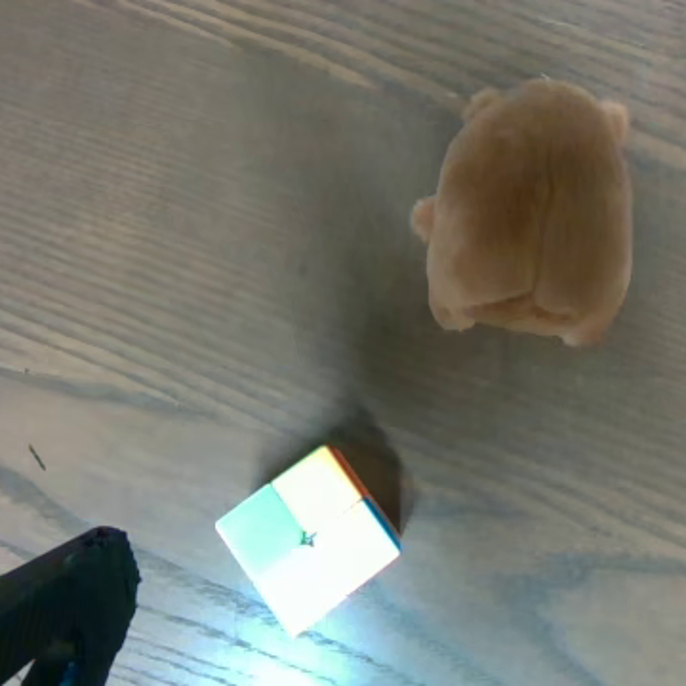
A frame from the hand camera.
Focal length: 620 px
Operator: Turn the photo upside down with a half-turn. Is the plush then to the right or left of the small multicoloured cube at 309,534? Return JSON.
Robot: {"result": "left"}
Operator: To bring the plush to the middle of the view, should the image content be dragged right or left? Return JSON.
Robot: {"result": "left"}
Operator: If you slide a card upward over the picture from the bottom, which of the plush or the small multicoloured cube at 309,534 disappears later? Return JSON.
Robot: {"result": "the plush"}
